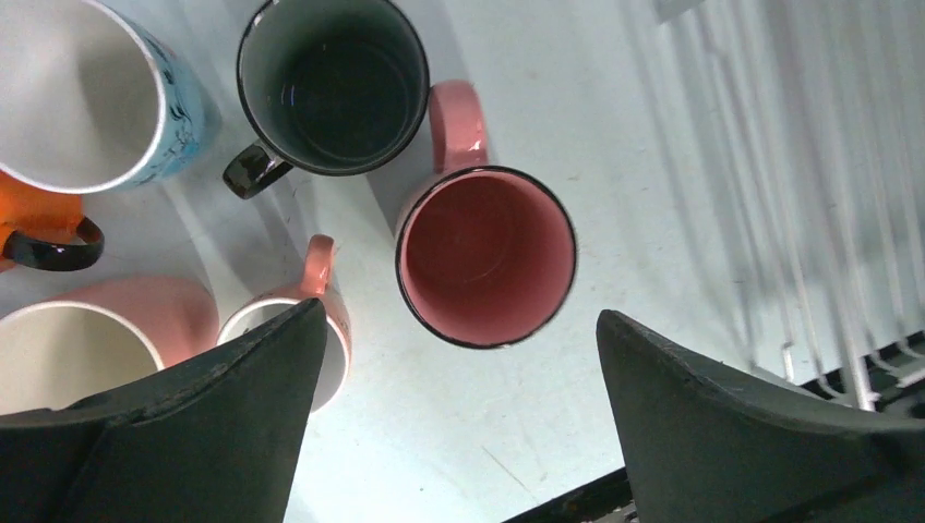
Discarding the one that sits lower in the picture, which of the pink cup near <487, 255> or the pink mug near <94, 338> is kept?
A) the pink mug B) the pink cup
B
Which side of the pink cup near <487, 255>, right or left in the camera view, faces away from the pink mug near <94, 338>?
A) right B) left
A
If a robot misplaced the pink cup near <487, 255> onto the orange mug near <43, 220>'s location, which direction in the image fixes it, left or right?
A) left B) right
B
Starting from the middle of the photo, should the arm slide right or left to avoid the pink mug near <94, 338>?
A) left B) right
B
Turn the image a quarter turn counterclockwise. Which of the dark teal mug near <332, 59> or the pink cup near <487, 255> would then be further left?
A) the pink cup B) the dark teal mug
B
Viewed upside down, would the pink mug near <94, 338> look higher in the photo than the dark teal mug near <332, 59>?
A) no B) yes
B
